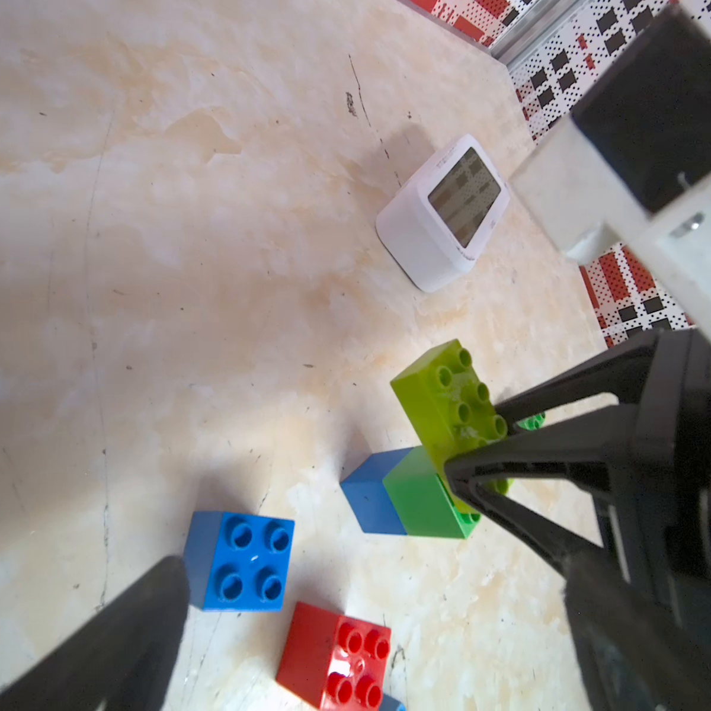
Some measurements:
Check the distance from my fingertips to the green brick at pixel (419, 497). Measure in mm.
around 99 mm

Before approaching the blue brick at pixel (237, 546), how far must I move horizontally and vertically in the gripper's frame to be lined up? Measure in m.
left by 0.052 m and down by 0.041 m

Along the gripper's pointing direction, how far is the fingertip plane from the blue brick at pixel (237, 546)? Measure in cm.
around 4.1 cm

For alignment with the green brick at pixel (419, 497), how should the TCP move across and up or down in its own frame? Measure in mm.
right by 21 mm and down by 57 mm

